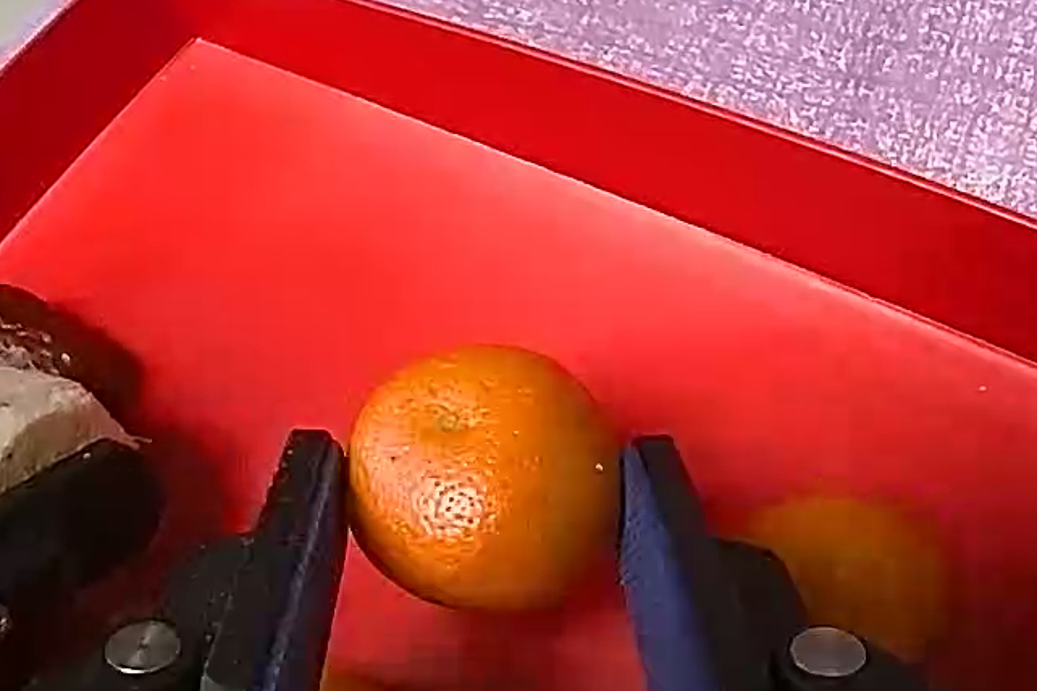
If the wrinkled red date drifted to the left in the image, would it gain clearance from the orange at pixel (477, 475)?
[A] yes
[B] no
A
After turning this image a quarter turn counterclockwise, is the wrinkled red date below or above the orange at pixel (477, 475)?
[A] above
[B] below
B
